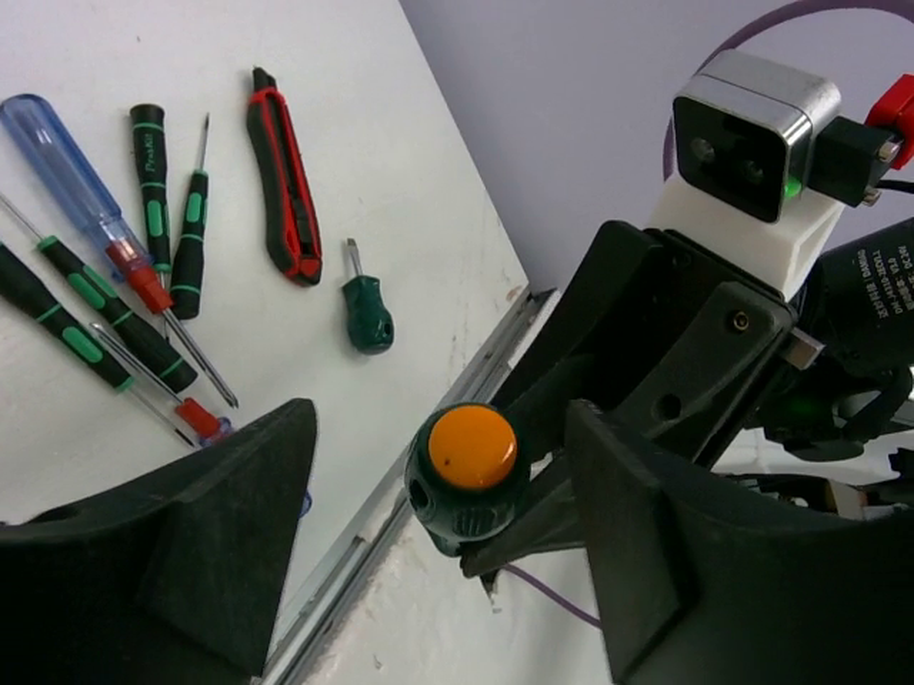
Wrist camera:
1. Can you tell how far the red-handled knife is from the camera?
~386 millimeters
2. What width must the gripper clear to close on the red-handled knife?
~32 millimeters
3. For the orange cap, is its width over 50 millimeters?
No
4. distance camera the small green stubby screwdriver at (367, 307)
~419 millimeters
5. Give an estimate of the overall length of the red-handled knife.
~159 millimeters
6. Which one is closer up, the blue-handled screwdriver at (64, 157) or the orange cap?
The orange cap
